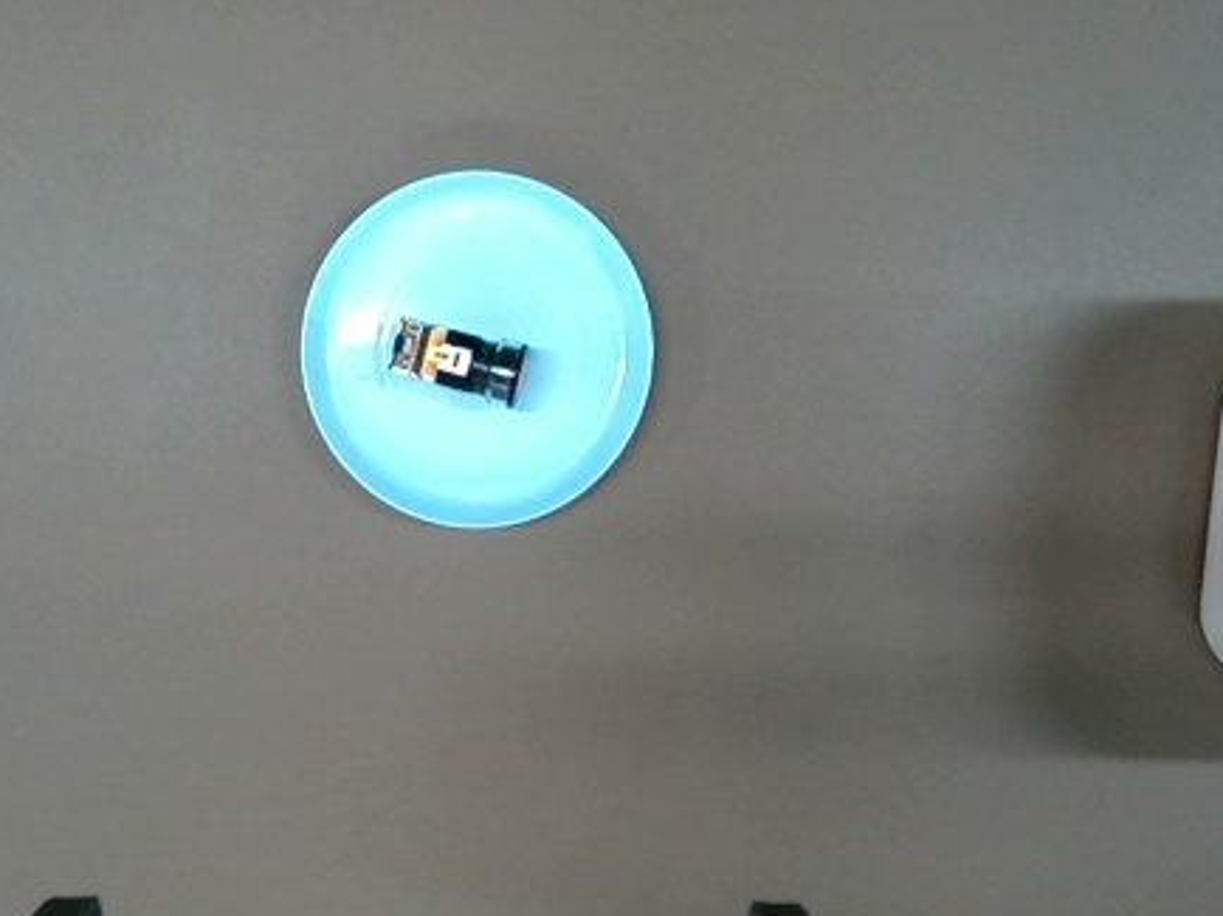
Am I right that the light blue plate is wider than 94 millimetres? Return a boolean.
True

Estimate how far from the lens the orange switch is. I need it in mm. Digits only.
557

